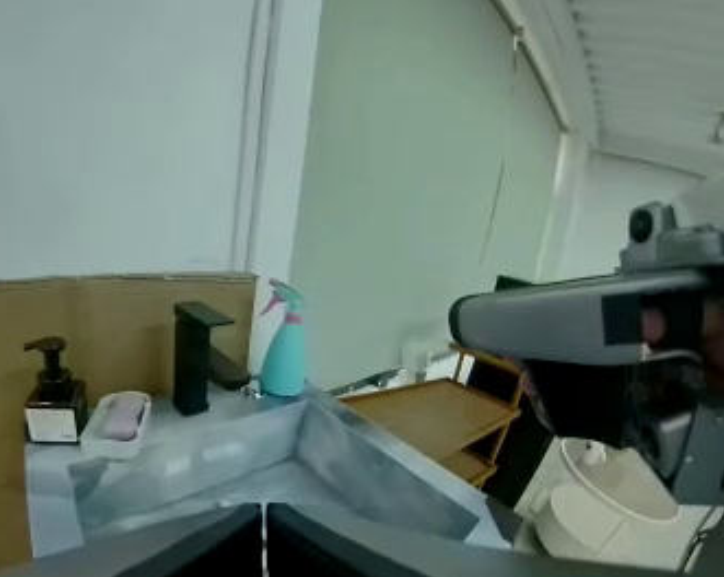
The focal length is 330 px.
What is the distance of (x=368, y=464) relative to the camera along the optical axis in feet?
1.555

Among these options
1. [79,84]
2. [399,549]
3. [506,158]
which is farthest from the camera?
[506,158]

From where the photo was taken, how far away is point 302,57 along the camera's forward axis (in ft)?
1.855

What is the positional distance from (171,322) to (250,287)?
157 millimetres

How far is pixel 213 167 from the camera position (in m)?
0.501

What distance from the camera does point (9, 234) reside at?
271mm

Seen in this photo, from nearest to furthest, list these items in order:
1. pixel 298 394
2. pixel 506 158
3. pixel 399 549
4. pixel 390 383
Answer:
pixel 399 549 → pixel 298 394 → pixel 390 383 → pixel 506 158

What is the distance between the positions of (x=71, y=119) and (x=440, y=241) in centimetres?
151.5

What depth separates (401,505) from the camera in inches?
17.08

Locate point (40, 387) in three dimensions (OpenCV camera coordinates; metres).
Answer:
(-0.377, 0.110, 0.258)

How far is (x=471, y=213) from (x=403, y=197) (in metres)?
0.680

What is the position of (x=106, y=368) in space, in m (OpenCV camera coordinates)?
(-0.376, 0.112, 0.381)

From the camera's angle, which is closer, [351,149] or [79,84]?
[79,84]

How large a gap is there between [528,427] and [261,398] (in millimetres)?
1112

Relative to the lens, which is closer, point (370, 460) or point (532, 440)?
point (370, 460)

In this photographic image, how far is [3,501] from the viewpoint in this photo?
24.5cm

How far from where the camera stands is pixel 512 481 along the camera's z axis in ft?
4.016

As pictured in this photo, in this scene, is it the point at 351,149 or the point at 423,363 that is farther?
the point at 423,363

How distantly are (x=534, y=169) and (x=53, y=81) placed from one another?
3.055 metres

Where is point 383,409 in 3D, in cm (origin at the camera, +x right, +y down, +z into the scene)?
(6.8, 32.0, 86.3)

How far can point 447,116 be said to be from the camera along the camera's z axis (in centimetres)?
146.2

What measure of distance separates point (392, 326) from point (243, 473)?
107.2cm

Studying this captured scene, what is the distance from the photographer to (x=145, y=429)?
0.343 m
